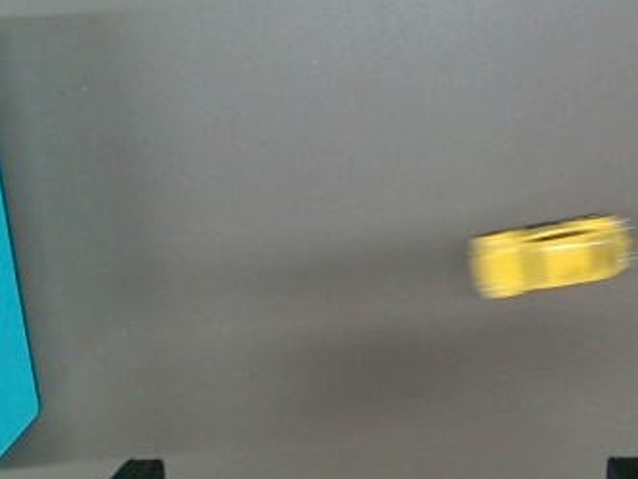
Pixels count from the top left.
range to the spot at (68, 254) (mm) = 589
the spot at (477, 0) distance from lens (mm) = 507
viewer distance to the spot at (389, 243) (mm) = 553
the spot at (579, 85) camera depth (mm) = 509
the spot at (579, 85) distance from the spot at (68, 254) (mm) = 397
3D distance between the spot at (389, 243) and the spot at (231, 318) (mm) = 132
